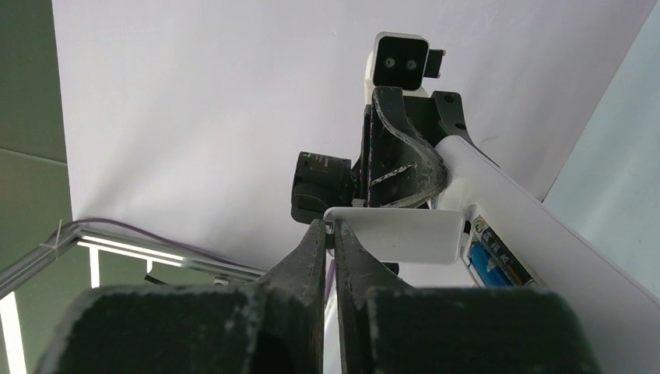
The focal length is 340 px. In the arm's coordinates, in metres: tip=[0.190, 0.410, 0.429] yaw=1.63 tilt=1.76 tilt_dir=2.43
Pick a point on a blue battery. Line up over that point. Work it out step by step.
Blue battery: pixel (491, 274)
Where the gripper would land: (400, 245)
Error right in the image ~ 0.003 m
Error up in the image ~ -0.027 m
Image right, in the arm's axes = (cos(yaw), sin(yaw)) = (cos(1.63), sin(1.63)) = (-0.059, 0.998)
Image up, in the arm's axes = (-sin(yaw), cos(yaw)) = (-0.998, -0.059)
Move = error right * image right + error up * image up = 0.003 * (-0.059, 0.998) + (-0.027) * (-0.998, -0.059) = (0.027, 0.005) m
New position = tip + move = (0.190, 0.410) + (0.027, 0.005) = (0.217, 0.415) m
Distance to move = sqrt(0.027**2 + 0.005**2) = 0.027 m
Lined up already (within 0.02 m)? 0.027 >= 0.02, so no
